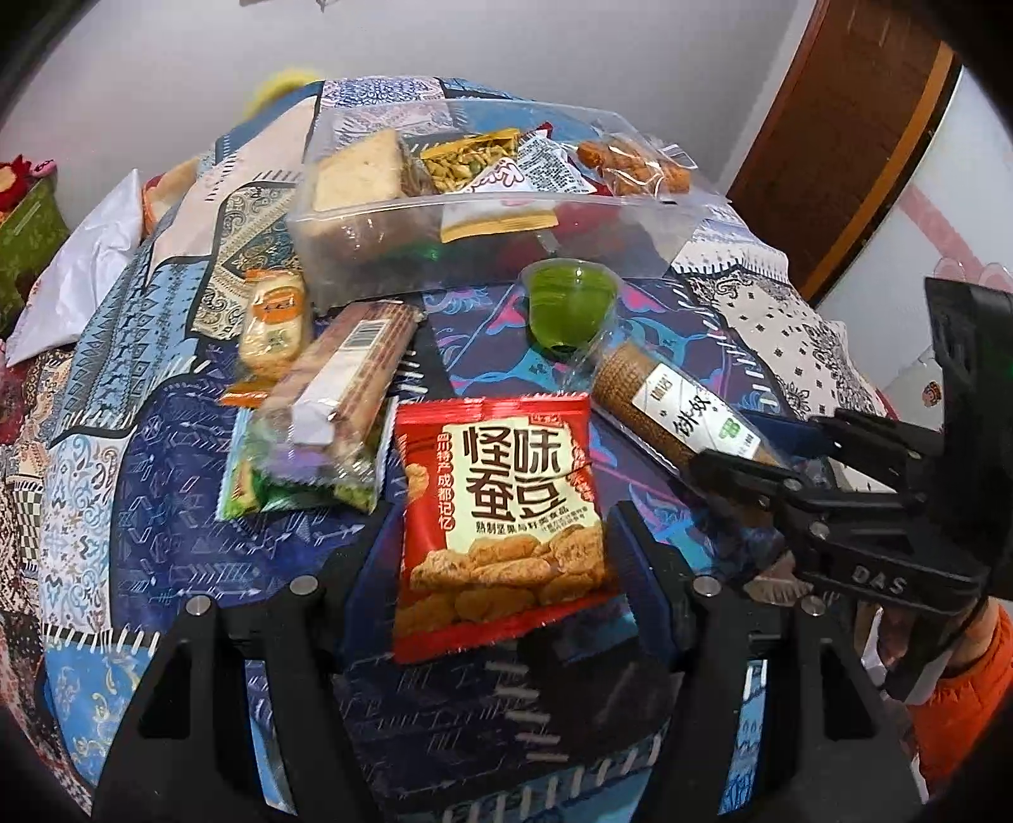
Question: To slide the small orange pack at (271, 317) away from the centre of the photo, which side of it should you push on, left or right?
Answer: Right

Question: A rangefinder aimed at the long striped biscuit pack at (341, 392) accidentally measured the green jelly cup instead. Is the resulting reading for the long striped biscuit pack at (341, 392) too high or too low?
Answer: Too high

Question: In a depth map coloured red for near and blue for far, would the green jelly cup be bluer than the long striped biscuit pack at (341, 392)?
Answer: Yes

Question: Looking at a see-through print of this image from the printed side, is the long striped biscuit pack at (341, 392) to the left or right of the green jelly cup?
Answer: Left

Question: Laying a cloth over one half of the frame, left or right, which half leaves the long striped biscuit pack at (341, 392) uncovered?
Answer: Right

Question: If this photo were flipped upside down, would the green jelly cup appear above the green pack at (247, 486)?
Answer: No

